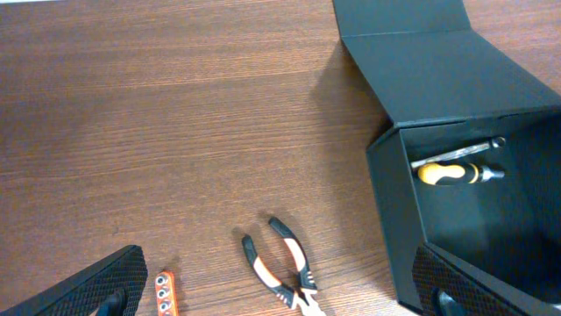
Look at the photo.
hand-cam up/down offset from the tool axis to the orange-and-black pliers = Down: 7.5 inches.
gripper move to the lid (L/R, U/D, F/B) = Right: 7.6 inches, then up: 0.3 inches, then forward: 10.8 inches.
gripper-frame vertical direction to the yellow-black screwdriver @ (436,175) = Down.
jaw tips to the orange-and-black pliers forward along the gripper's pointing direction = 5.2 inches.
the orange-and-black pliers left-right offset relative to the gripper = Right: 0.7 inches.
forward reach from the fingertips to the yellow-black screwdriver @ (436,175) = 8.5 inches.
